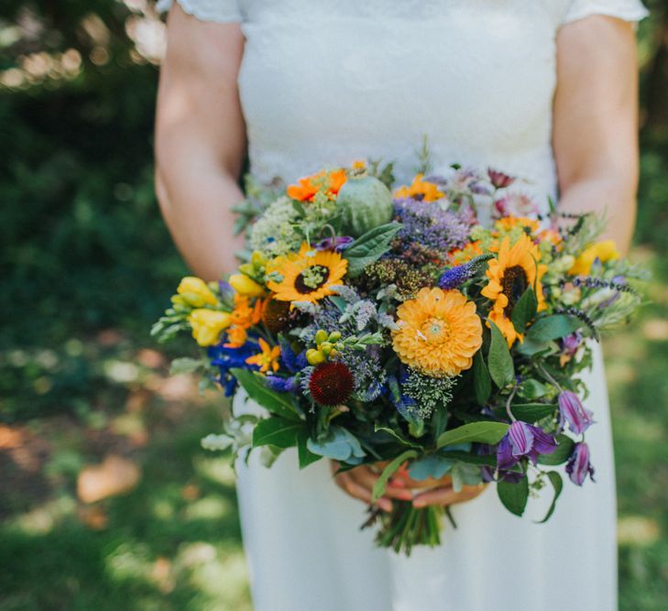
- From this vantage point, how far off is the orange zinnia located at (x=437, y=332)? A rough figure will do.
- 74 centimetres
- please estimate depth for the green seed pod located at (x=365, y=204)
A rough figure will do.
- 79 centimetres
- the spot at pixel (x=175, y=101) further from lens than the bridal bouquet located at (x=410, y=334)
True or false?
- true
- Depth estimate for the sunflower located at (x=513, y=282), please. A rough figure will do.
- 78 centimetres
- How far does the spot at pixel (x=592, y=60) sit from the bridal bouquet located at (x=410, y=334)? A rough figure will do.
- 38 centimetres
